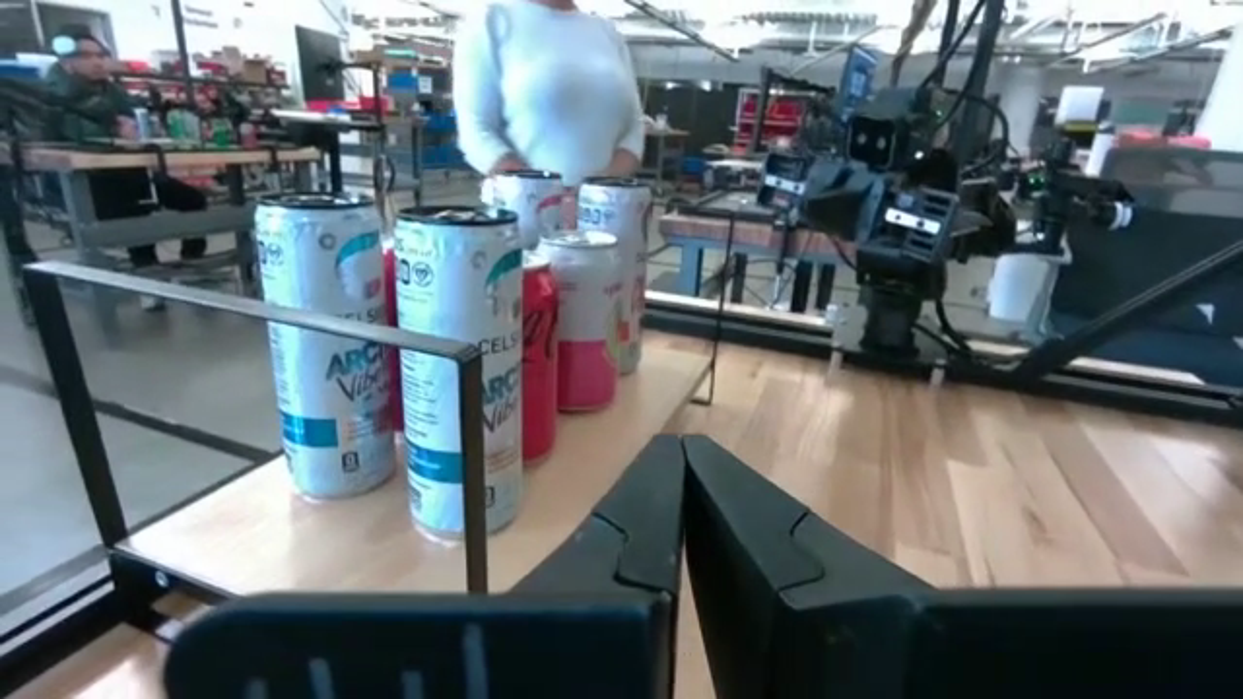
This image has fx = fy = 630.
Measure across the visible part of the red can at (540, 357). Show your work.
Physical size ≈ 12.3 cm
Endpoints: (540, 257), (540, 459)
Apparent size = 459 − 257 = 202 px
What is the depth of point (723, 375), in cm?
67.7
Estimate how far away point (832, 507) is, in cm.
44.6
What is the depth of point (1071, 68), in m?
4.012
